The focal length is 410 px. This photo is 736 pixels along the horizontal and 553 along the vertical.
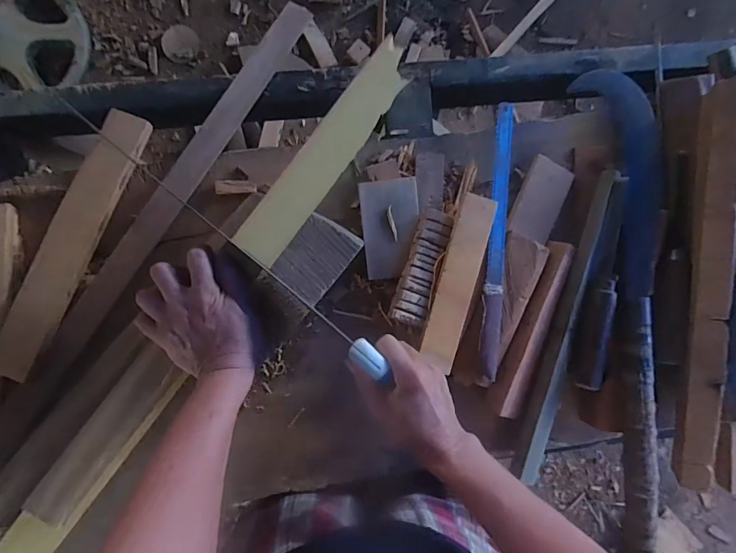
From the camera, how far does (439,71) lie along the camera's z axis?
1.721ft

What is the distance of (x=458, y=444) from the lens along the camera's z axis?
374mm

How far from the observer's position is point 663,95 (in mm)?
517

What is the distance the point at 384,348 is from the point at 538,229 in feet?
0.856

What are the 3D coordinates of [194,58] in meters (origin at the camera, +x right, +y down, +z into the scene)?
(-0.482, -0.605, 1.147)

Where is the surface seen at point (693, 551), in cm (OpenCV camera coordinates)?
(95.4, 80.5, 121.1)

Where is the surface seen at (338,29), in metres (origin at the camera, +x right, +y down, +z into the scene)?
(-0.085, -0.706, 1.180)

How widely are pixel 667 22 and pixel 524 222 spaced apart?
128.9 centimetres

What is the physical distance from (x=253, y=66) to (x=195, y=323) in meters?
0.327

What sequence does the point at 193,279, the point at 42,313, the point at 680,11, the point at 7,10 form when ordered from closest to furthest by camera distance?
the point at 193,279, the point at 42,313, the point at 7,10, the point at 680,11

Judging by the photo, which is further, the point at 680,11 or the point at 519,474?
the point at 680,11

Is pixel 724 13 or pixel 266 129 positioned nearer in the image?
pixel 266 129

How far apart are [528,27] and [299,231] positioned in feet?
3.924

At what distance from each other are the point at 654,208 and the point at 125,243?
616mm

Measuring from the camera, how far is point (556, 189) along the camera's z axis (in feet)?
1.659

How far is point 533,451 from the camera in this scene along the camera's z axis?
47.8 cm

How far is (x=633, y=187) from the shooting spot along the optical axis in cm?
50.1

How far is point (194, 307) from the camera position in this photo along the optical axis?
371 millimetres

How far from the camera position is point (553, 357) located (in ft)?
1.584

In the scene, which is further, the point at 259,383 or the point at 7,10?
the point at 7,10

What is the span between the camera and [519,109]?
1172 millimetres

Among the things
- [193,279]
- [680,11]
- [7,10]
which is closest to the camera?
[193,279]

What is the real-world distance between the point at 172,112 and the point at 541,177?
0.459 metres
